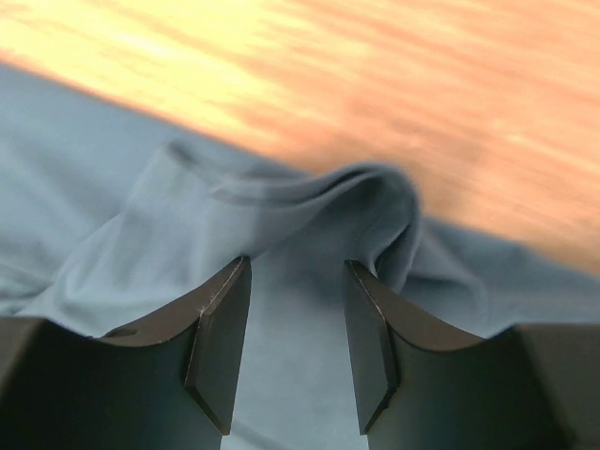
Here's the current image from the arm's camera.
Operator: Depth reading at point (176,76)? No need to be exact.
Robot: Approx. 18 cm
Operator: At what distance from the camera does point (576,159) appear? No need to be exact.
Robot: Approx. 15 cm
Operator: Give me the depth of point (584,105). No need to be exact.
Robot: Approx. 14 cm
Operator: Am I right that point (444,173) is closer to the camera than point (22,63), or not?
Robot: Yes
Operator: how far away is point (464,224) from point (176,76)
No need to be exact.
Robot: Approx. 15 cm
